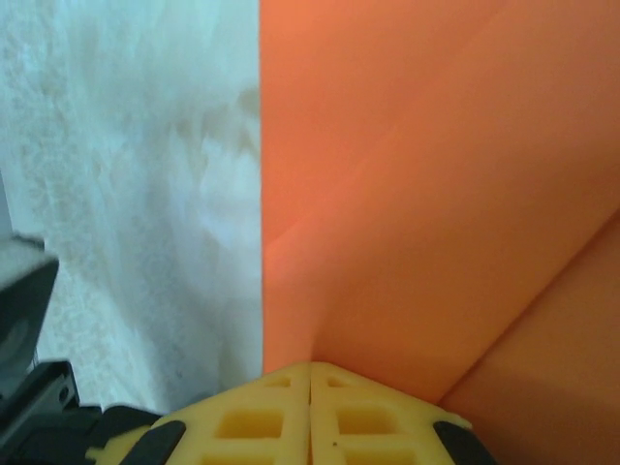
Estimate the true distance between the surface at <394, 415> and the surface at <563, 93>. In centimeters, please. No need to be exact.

6 cm

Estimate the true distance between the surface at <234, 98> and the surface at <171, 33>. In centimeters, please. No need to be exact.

4 cm

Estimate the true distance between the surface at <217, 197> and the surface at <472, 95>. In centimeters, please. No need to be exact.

8 cm

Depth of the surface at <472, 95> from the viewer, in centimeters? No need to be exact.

6 cm

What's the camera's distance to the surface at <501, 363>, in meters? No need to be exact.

0.06 m

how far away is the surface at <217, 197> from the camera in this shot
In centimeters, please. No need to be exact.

11 cm

